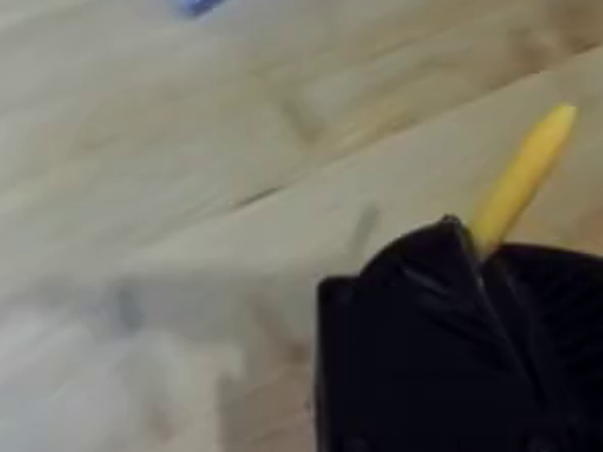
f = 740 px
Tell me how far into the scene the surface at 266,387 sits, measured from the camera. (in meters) 0.387 m
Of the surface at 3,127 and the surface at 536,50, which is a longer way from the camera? the surface at 536,50
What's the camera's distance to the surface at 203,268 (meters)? 0.392 m
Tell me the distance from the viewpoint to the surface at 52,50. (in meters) 0.400 m
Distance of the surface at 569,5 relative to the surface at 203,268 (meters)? 0.282 m
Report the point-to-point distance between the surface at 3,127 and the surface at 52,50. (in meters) 0.050 m
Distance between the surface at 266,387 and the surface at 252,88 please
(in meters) 0.163 m
